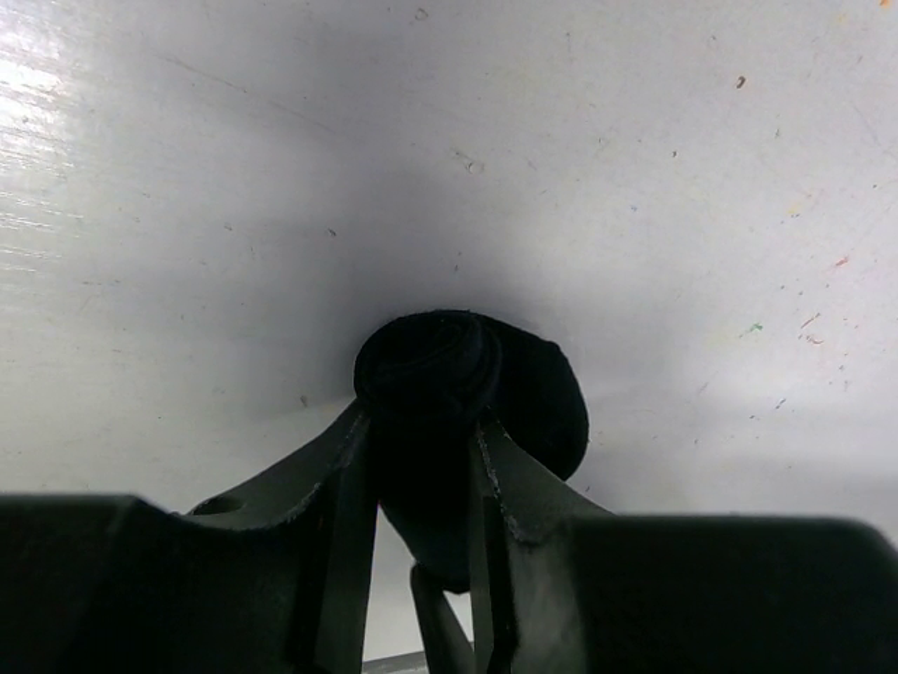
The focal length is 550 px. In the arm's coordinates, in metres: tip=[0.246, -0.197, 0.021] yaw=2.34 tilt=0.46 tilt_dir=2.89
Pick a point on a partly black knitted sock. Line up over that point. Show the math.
Partly black knitted sock: pixel (431, 368)
Where the gripper would land: (425, 405)
Offset right in the picture ≈ 0.000 m
Offset up in the picture ≈ 0.017 m
Picture right, in the arm's axes = (cos(yaw), sin(yaw)) = (cos(2.34), sin(2.34)) = (-0.696, 0.718)
Picture up, in the arm's axes = (-sin(yaw), cos(yaw)) = (-0.718, -0.696)
Move = offset right × picture right + offset up × picture up = 0.000 × (-0.696, 0.718) + 0.017 × (-0.718, -0.696) = (-0.012, -0.012) m
Target = tip + move = (0.246, -0.197) + (-0.012, -0.012) = (0.234, -0.209) m
Distance to move = √((-0.012)² + (-0.012)²) = 0.017 m
Already lined up (within 0.02 m)? 0.017 < 0.02, so yes
